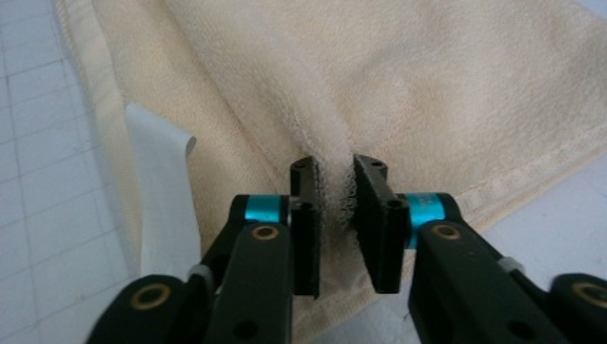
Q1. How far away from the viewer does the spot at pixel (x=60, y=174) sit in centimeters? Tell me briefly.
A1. Roughly 12.2 centimetres.

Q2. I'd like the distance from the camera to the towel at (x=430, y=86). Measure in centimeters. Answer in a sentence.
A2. It's roughly 13.2 centimetres from the lens.

